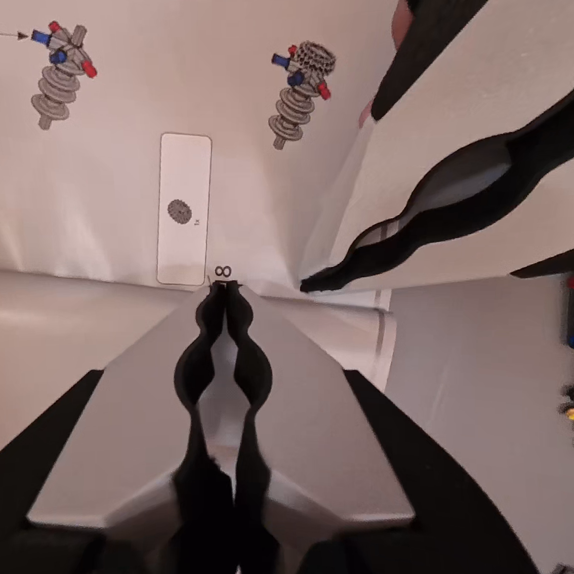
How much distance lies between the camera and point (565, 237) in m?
0.11

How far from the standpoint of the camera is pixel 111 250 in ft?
0.47

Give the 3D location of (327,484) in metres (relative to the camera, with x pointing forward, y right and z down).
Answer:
(0.068, 0.007, 0.035)

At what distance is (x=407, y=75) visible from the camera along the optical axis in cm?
10.2

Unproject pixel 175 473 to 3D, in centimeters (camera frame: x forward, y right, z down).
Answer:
(6.4, -2.0, 3.4)

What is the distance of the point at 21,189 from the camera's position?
13.8 cm

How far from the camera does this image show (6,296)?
13.2 cm

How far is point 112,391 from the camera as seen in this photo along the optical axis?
0.08 m

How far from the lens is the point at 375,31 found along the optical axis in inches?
6.52

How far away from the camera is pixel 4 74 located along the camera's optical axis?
0.14 metres

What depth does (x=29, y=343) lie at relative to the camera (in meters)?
0.13
